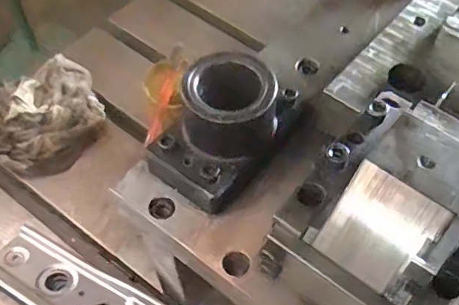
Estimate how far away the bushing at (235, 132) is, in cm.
41.4
